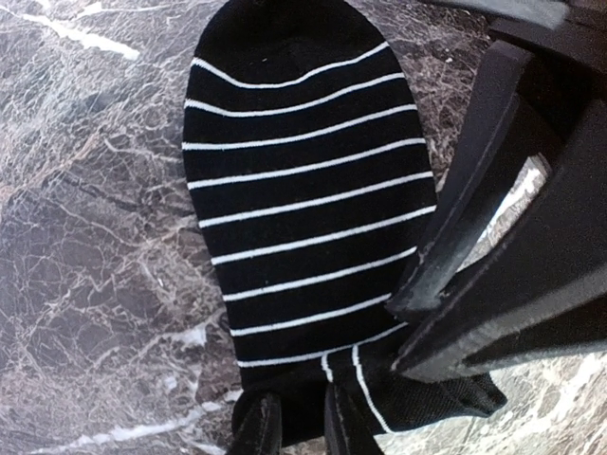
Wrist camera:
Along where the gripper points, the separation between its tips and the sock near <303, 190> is 0.03 meters.
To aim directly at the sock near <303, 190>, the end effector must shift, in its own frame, up.
